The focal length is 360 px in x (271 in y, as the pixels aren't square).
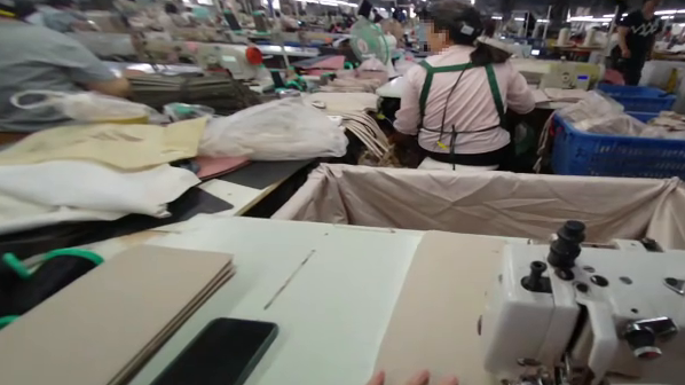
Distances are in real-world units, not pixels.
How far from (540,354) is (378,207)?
31.50 inches

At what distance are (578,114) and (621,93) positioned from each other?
5.760ft

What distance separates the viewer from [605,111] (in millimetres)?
1046

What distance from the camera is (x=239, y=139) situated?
996 millimetres

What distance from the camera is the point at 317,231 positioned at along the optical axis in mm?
636

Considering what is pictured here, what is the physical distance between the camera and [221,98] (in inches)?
49.08

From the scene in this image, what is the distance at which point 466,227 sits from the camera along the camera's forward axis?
3.198 feet

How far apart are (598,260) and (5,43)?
2.05m

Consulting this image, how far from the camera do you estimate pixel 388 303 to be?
1.524 ft

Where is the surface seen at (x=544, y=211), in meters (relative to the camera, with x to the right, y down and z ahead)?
(0.549, 0.075, 0.906)

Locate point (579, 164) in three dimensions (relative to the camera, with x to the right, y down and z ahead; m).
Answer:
(0.865, -0.135, 1.168)

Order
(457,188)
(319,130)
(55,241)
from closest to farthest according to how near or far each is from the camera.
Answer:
1. (55,241)
2. (457,188)
3. (319,130)

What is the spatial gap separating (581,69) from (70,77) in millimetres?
2087

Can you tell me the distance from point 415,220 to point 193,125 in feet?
2.13

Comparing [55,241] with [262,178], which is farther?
[262,178]

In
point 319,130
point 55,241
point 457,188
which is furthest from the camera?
point 319,130

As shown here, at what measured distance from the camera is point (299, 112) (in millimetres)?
1031

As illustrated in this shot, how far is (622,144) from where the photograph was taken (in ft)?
3.44

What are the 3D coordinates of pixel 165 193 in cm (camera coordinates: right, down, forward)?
(-29.9, 0.0, 78.7)

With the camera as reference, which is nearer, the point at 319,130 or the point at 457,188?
the point at 457,188

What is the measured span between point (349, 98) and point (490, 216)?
93.0 centimetres

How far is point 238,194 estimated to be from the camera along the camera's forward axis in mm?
875
